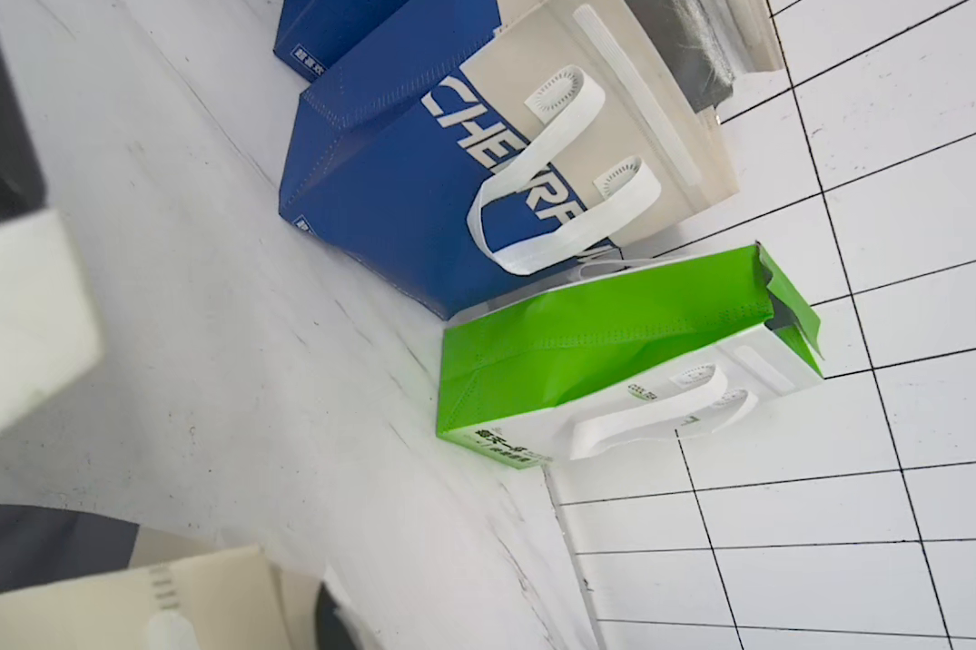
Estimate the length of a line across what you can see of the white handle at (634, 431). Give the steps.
True size ≈ 11.2 cm
Edge pixels: (570, 457), (725, 395)
Size in pixels = √((725 - 570)² + (457 - 395)²) = 167 px
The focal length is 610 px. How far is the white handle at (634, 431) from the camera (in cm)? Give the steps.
Depth = focal length · true size / size in pixels = 610 · 11.2 / 167 = 40.9 cm
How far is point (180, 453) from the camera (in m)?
0.38
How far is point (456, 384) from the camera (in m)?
0.54
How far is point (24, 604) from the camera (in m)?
0.12
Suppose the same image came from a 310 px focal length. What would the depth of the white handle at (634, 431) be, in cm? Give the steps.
Depth = focal length · true size / size in pixels = 310 · 11.2 / 167 = 20.8 cm
